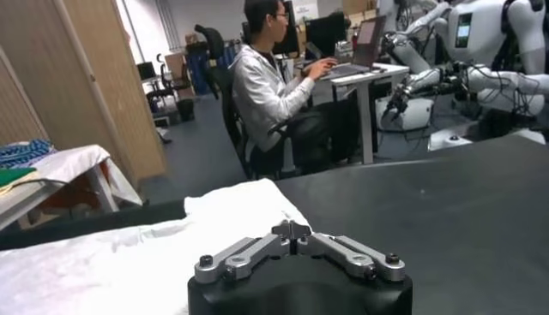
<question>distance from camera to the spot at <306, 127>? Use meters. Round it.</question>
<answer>1.44m</answer>
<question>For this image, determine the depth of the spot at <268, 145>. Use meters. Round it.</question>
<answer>1.48m</answer>
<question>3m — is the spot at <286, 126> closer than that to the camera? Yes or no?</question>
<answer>yes</answer>
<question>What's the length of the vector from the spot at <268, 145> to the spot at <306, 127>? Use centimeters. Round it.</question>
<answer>22cm</answer>
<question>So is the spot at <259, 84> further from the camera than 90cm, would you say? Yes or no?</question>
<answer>yes</answer>
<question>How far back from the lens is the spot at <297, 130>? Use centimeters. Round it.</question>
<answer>144cm</answer>
